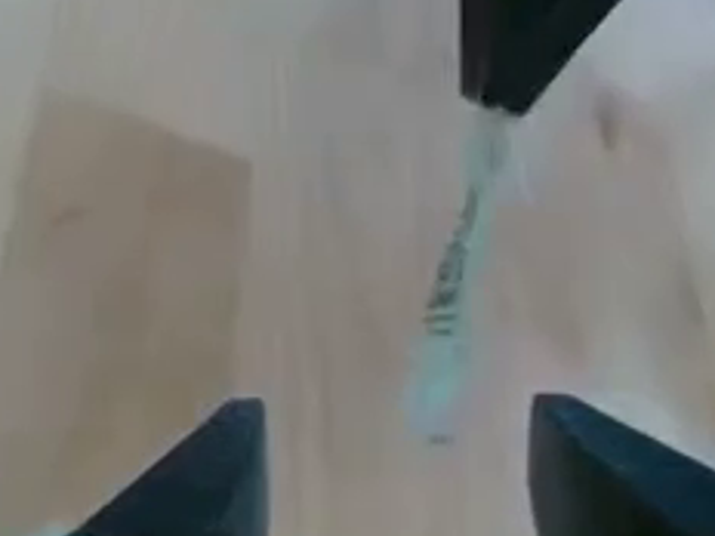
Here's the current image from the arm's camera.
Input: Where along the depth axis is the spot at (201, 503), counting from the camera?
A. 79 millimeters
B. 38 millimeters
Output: A
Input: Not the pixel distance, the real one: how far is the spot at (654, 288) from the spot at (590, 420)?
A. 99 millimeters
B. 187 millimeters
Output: B
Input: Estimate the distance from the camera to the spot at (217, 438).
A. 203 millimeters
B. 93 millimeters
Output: B
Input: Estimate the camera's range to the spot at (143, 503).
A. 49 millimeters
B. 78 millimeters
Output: B
